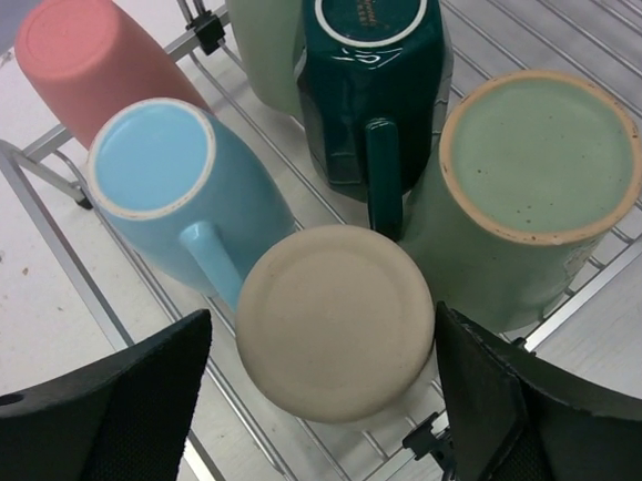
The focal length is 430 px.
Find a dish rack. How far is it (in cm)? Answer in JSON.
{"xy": [631, 44], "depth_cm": 33.7}
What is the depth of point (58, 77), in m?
0.195
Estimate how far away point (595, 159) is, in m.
0.153
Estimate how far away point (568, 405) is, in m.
0.071
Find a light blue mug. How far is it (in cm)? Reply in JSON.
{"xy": [175, 182], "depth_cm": 17.5}
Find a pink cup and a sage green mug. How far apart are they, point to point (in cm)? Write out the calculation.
Pink cup: pixel (89, 60), depth ≈ 19.5 cm
Sage green mug: pixel (535, 171), depth ≈ 15.6 cm
Difference in the image plane ≈ 19.5 cm
Depth difference = 19.5 - 15.6 = 3.9 cm
Straight-line distance = √(difference in the image plane² + depth difference²) = √(19.5² + 3.9²) = 19.9 cm
